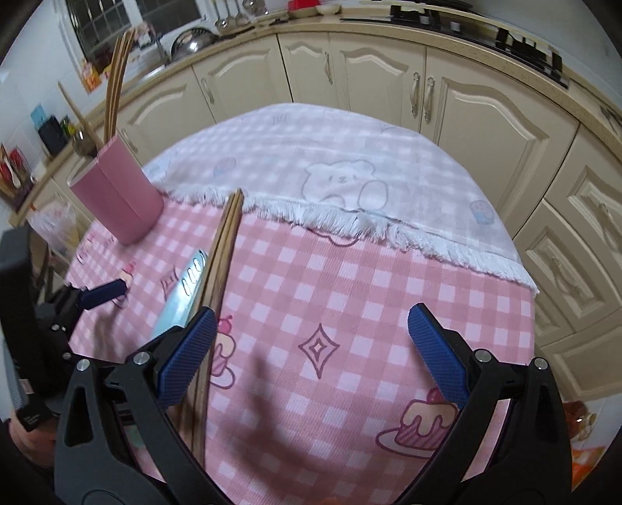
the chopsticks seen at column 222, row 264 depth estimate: 18.3 centimetres.
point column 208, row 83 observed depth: 85.1 centimetres.
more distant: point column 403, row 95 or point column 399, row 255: Point column 403, row 95.
